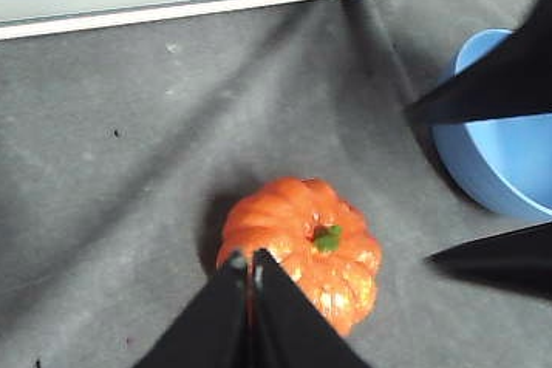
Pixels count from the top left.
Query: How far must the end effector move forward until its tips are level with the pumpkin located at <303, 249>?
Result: 18.3 centimetres
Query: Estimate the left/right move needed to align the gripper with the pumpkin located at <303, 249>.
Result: 2.6 centimetres to the right
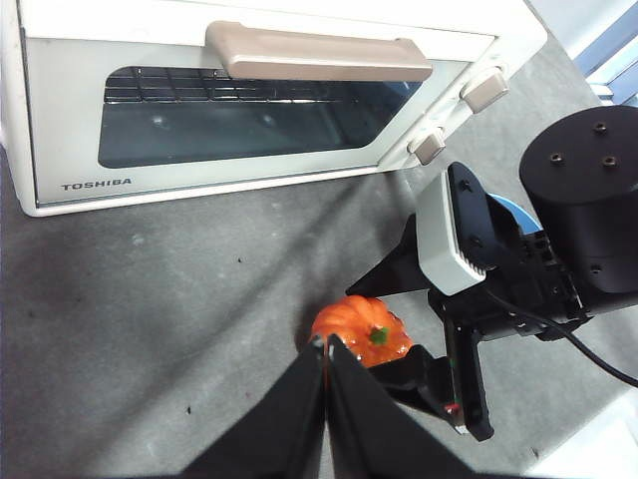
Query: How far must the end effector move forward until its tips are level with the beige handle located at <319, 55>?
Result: 14.4 centimetres
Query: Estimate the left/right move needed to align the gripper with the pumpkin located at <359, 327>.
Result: 2.5 centimetres to the right
